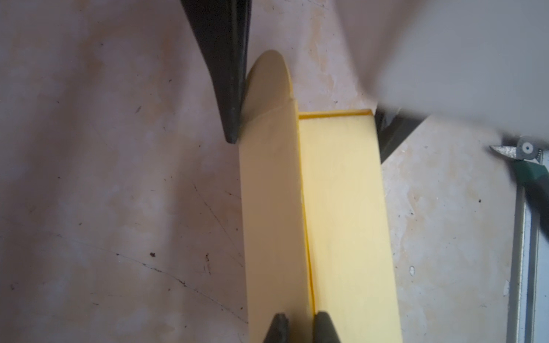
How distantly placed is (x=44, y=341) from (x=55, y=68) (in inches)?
7.57

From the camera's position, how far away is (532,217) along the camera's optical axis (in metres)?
0.225

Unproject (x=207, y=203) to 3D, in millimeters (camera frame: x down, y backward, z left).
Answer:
(25, -212, 54)

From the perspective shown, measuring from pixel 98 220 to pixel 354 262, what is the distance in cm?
19.7

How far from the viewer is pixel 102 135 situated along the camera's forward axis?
216mm

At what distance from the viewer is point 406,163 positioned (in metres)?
0.226

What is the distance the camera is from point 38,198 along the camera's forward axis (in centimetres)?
20.7

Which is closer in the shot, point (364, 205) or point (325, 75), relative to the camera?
point (364, 205)

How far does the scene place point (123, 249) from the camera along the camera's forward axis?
20.5 centimetres

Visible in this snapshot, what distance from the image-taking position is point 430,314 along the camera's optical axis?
20.9 cm

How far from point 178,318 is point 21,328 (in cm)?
10.5

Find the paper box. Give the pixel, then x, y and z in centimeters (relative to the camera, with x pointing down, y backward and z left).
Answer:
(344, 235), at (2.7, -10.7, -3.2)

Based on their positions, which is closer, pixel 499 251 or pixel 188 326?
pixel 188 326

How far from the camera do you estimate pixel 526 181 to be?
221 mm

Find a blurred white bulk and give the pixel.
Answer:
[497,44]

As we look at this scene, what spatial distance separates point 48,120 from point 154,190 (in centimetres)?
9.3

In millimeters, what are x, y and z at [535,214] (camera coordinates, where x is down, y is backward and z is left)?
(42, -226, -269)

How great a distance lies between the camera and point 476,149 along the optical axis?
232 mm

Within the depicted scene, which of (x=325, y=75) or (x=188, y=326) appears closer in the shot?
(x=188, y=326)
